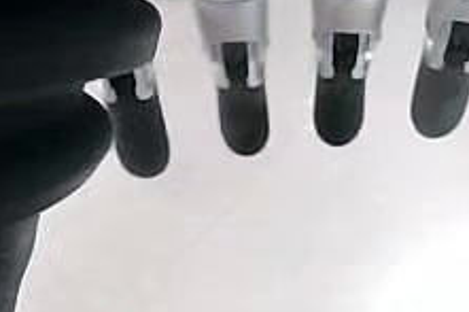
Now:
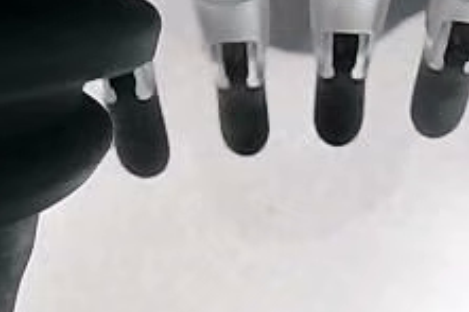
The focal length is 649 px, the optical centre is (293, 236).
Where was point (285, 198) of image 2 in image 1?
[193, 151]
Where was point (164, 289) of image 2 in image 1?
[84, 269]
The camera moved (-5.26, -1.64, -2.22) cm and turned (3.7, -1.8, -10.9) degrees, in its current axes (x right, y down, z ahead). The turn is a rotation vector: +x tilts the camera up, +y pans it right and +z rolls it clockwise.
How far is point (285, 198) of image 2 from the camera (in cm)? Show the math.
Same point in image 1: (193, 151)
Lens distortion: small
Corrected for the turn = (193, 151) rotated by (-3.7, 1.8, 10.9) degrees = (228, 178)
Shift in x = 228 - 285 = -57 px
Pixels from centre = 228 - 293 = -65 px
Depth = (focal length * move right - pixels from centre * move ahead) / shift = (649 * (-5.26) - (-65) * (-2.22)) / (-57) = (-3413.74 - 144.3) / (-57) = -3558.04 / (-57) = 62.4 cm
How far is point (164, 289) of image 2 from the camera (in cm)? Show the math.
Same point in image 1: (84, 269)
Lens distortion: small
Corrected for the turn = (84, 269) rotated by (-3.7, 1.8, 10.9) degrees = (99, 272)
Shift in x = 99 - 164 = -65 px
Pixels from centre = 99 - 293 = -194 px
Depth = (focal length * move right - pixels from centre * move ahead) / shift = (649 * (-5.26) - (-194) * (-2.22)) / (-65) = (-3413.74 - 430.68) / (-65) = -3844.42 / (-65) = 59.1 cm
